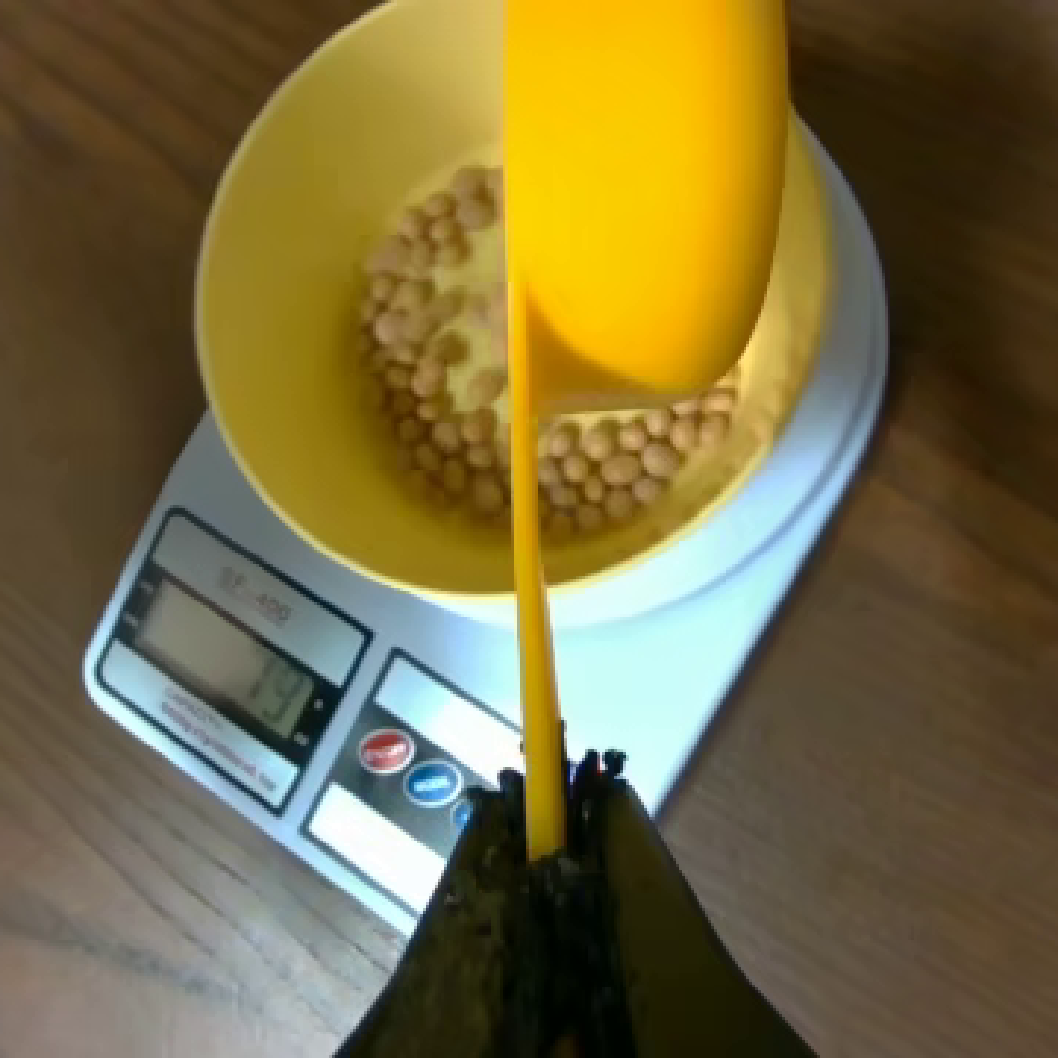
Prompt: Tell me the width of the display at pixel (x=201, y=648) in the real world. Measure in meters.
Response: 0.020 meters

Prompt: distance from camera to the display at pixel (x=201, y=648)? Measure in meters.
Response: 0.250 meters

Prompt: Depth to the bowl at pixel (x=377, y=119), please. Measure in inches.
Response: 7.8 inches

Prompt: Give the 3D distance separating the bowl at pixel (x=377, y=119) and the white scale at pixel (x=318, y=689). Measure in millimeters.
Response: 135 millimeters

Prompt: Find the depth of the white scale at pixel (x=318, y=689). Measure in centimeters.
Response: 24.1 centimeters

